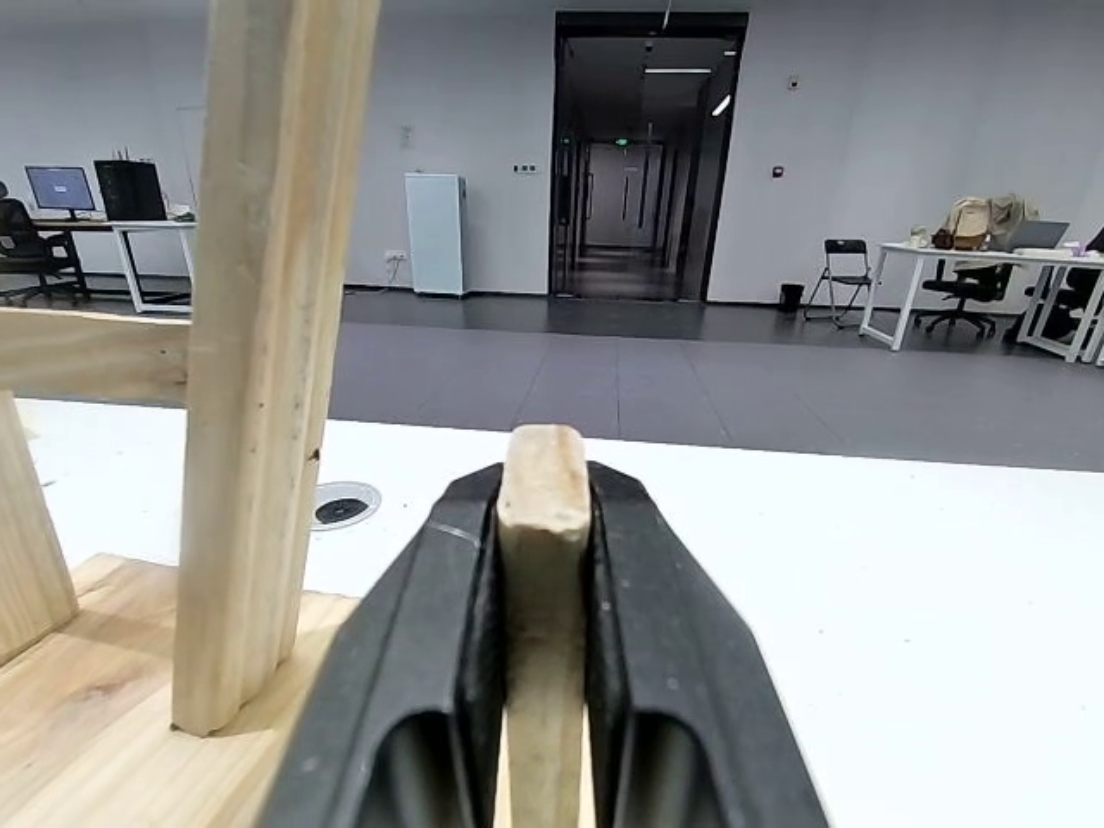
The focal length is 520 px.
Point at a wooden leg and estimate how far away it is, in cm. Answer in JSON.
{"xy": [288, 59], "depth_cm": 11.4}
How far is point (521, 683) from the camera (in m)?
0.073
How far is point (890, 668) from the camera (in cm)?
23.0
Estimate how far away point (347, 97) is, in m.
0.135
